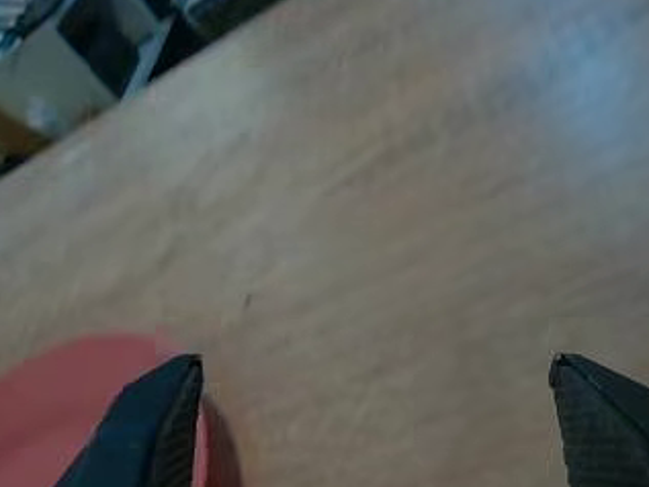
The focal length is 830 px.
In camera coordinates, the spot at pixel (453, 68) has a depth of 35.4 cm.
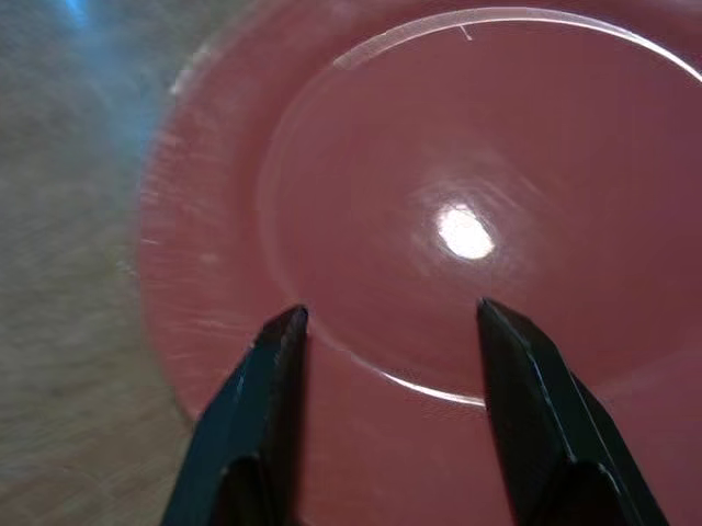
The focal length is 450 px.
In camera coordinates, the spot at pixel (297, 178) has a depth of 13.9 cm.
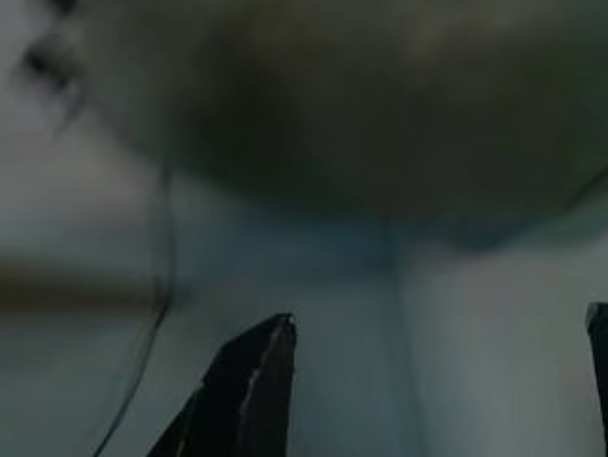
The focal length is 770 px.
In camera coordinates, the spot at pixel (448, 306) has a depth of 78.7 cm.
